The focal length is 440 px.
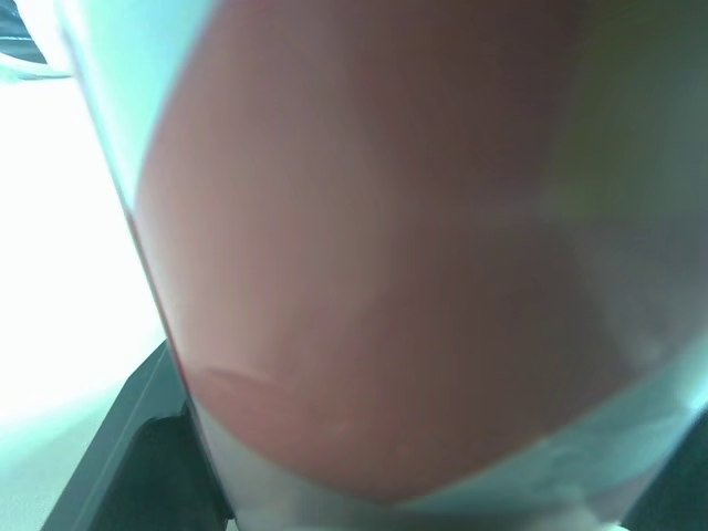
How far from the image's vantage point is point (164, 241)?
6.0 cm

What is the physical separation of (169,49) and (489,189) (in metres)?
0.039

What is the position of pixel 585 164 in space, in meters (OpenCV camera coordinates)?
(0.025, -0.011, 0.048)

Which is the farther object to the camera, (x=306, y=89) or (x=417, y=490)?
(x=417, y=490)

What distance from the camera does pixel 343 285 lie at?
55 millimetres

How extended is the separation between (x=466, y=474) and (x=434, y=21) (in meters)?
0.062

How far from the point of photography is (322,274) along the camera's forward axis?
2.16 inches

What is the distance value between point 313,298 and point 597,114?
0.039 metres

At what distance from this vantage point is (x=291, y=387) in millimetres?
62

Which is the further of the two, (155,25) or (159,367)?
(159,367)

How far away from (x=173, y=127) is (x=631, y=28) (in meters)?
0.051

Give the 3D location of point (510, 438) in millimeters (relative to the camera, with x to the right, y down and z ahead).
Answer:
(22, 26, 63)

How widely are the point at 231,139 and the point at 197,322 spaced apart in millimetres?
27

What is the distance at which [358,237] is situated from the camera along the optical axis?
52 millimetres

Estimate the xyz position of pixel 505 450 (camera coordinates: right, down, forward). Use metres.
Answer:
(0.022, 0.028, 0.064)

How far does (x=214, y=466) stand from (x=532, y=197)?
0.062 m

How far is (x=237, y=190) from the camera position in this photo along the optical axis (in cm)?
5.3

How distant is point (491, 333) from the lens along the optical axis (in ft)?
0.183

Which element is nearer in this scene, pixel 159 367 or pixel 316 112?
pixel 316 112

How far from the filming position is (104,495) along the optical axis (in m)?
0.054

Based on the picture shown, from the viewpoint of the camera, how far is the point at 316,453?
0.066 metres
